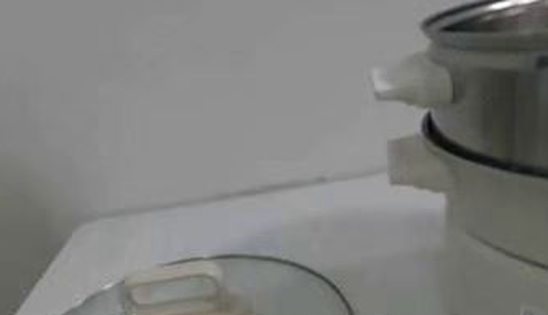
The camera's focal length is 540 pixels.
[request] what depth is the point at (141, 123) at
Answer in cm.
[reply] That's 72.3 centimetres.
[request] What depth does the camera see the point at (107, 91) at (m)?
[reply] It's roughly 0.708 metres from the lens.
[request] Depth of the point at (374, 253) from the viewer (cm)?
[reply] 55.0 centimetres, roughly.
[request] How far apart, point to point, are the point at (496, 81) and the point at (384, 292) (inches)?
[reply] approx 9.3 inches
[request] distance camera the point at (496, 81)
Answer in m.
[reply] The depth is 0.307 metres.
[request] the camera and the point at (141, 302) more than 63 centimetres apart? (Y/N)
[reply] N
